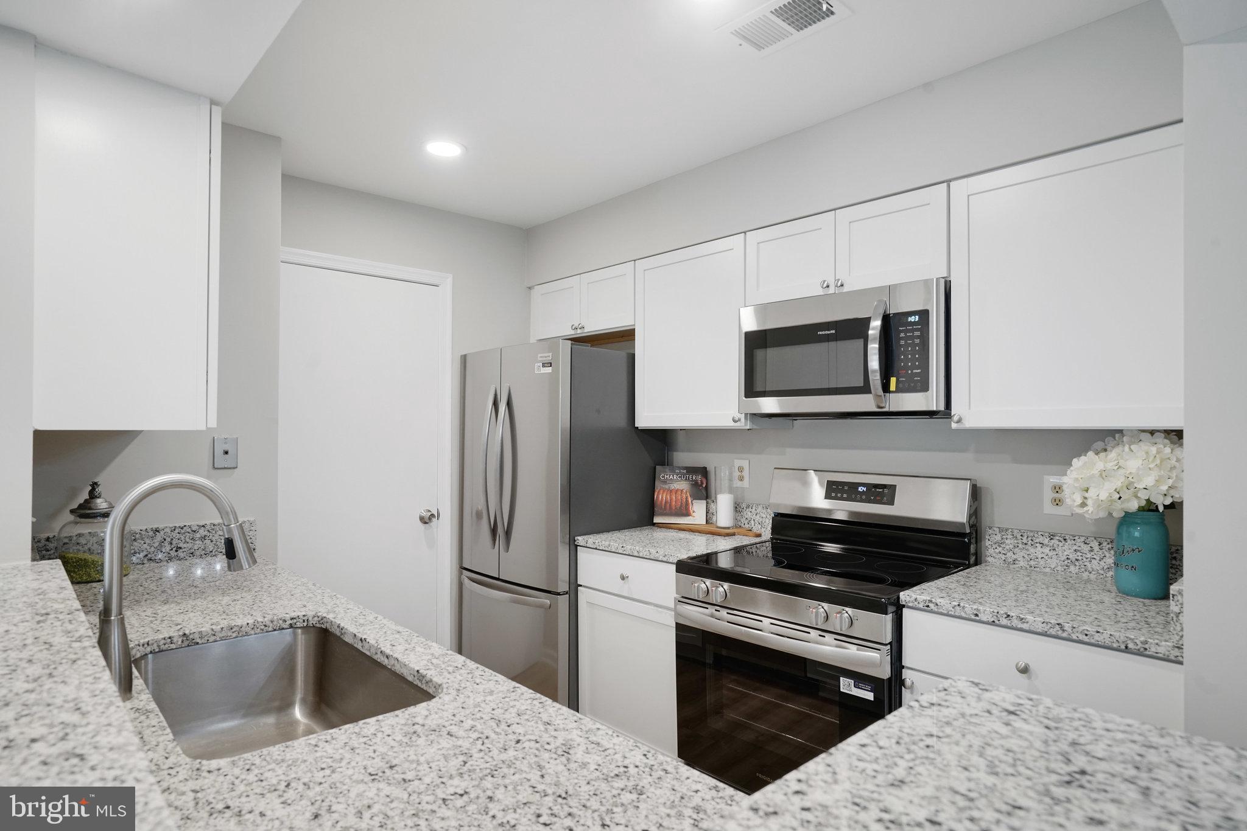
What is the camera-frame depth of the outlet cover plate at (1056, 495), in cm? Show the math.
Edges: (1057, 475), (1057, 515)
True size across the line of sight ≈ 12.3 cm
Size in pixels = 515 − 475 = 40 px
Focal length ≈ 660 px
Distance = focal length × true size / size in pixels = 660 × 12.3 / 40 = 203.0 cm
